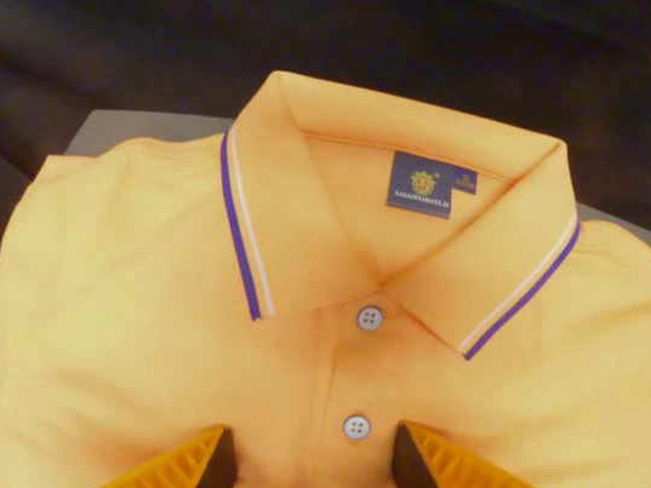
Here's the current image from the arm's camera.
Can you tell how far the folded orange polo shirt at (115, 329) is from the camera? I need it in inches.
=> roughly 5.0 in
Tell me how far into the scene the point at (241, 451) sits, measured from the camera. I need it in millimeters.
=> roughly 114 mm
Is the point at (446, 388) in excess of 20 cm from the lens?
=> no
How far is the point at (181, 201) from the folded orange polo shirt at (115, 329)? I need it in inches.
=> roughly 2.5 in
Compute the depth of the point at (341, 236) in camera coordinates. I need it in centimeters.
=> roughly 14.0 cm
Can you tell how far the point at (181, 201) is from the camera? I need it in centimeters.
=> roughly 14.7 cm
